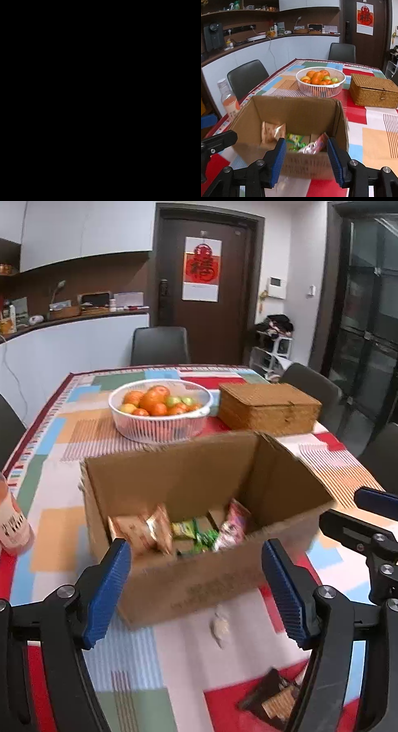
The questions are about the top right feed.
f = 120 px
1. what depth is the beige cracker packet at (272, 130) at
32.3 cm
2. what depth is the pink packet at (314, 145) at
29.9 cm
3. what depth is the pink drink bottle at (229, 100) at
37.5 cm
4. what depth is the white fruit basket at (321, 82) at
51.9 cm
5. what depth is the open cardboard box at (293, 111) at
30.5 cm
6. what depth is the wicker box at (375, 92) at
42.0 cm
